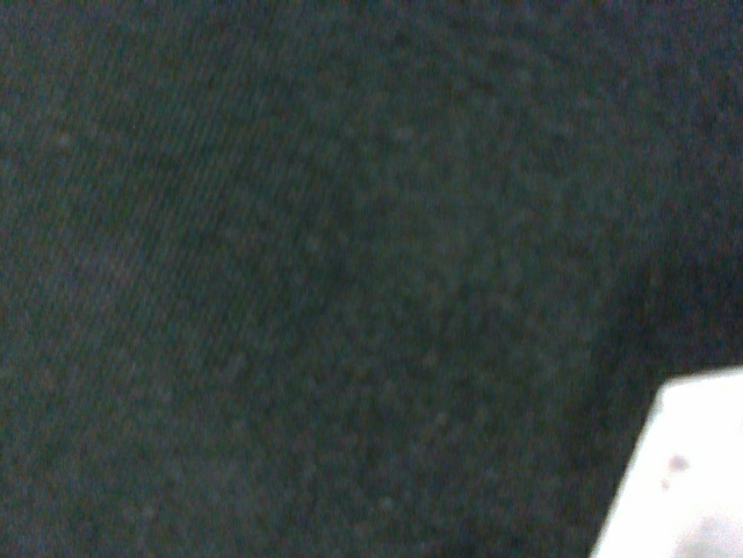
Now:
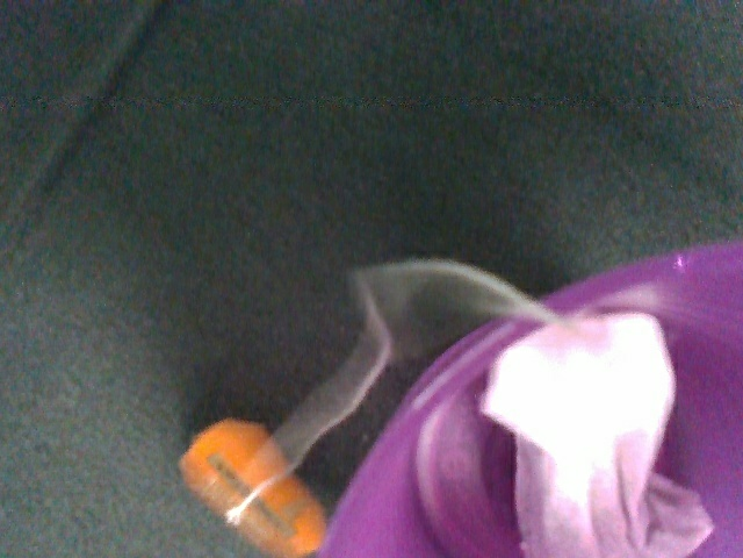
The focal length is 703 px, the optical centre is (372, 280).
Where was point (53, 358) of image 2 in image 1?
out of view
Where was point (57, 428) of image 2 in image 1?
out of view
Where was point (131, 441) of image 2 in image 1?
out of view
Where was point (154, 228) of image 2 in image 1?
out of view
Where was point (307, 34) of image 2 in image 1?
out of view
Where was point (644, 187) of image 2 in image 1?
out of view
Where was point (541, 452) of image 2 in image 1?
out of view
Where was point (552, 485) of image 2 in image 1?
out of view
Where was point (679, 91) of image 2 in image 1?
out of view
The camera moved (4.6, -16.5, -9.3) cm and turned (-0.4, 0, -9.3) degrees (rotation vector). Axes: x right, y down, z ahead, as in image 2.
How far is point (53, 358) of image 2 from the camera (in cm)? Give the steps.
Same point in image 1: out of view, so can't triangulate
Depth by eye ≈ 13.9 cm
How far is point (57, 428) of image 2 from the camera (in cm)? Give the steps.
Same point in image 1: out of view, so can't triangulate
Depth by eye ≈ 13.9 cm
